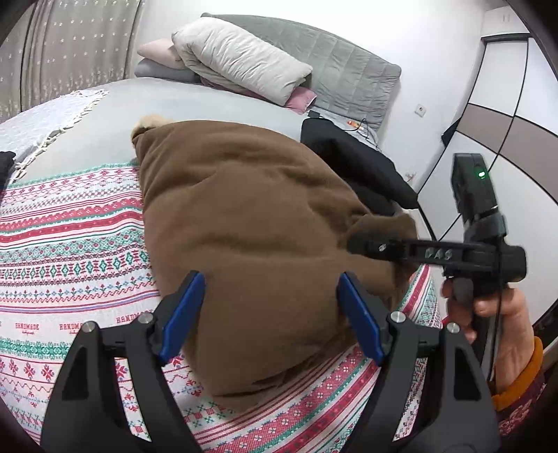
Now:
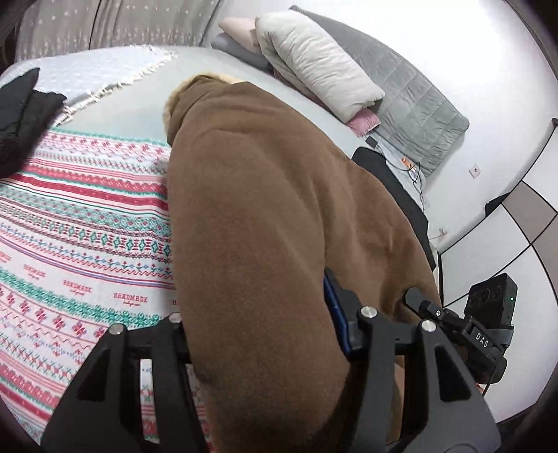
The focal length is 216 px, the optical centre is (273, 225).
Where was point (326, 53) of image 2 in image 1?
[246, 47]
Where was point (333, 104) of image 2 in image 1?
[266, 92]
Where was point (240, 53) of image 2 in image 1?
[165, 73]
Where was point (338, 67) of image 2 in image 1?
[260, 56]
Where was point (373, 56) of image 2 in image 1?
[292, 36]
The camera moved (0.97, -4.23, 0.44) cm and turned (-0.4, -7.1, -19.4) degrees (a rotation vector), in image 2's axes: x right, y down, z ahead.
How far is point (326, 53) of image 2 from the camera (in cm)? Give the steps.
Match in image 1: (246, 47)
Lens distortion: too large to triangulate
Depth ≈ 96.0 cm
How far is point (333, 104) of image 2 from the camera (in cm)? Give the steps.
Match in image 1: (266, 92)
Lens distortion: too large to triangulate
Depth ≈ 106.1 cm
